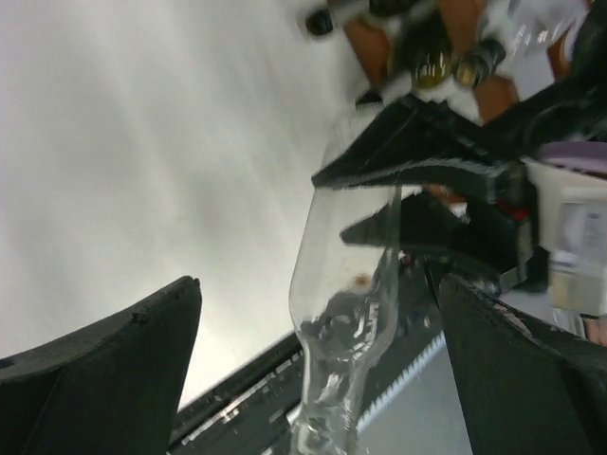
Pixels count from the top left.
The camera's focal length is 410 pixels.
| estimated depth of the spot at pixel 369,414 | 46.4 cm |
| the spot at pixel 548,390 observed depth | 7.4 cm |
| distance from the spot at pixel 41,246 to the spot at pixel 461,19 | 39.0 cm |
